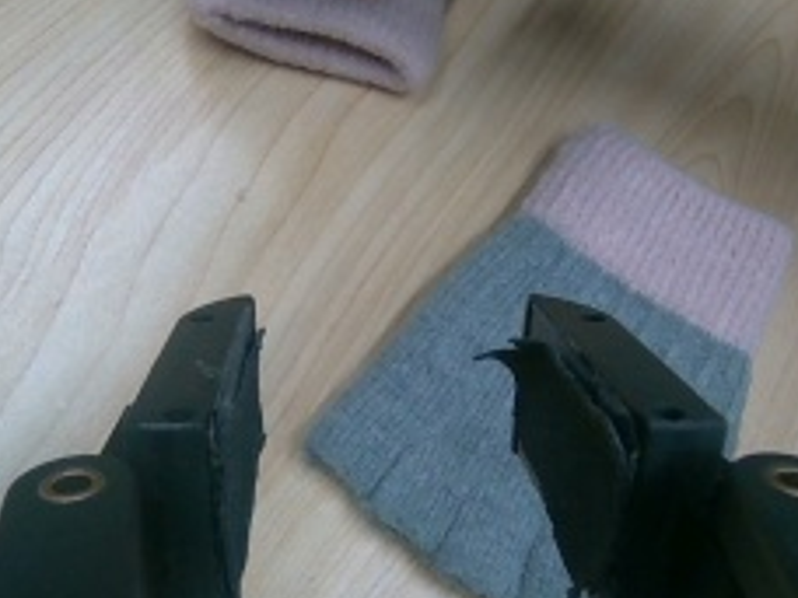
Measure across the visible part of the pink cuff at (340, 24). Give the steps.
Physical size ≈ 7.8 cm
Edge pixels: (201, 24), (442, 24)
Size in the image = 442 − 201 = 241 px
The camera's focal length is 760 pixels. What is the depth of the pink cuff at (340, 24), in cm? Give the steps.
Depth = focal length × physical size / size in the image = 760 × 7.8 / 241 = 24.6 cm
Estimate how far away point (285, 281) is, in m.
0.219
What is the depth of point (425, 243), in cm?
23.4
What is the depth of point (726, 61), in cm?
29.3
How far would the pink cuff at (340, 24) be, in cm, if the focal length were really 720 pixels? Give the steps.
Depth = focal length × physical size / size in the image = 720 × 7.8 / 241 = 23.3 cm
